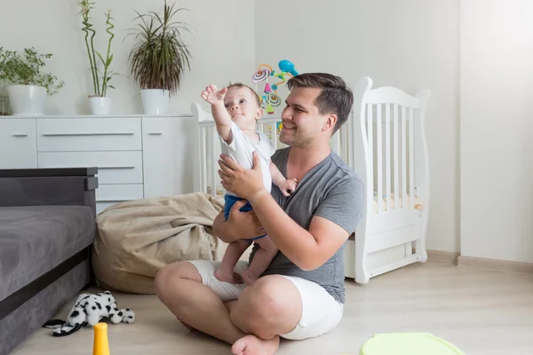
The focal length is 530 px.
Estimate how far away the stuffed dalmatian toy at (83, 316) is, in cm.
176.3
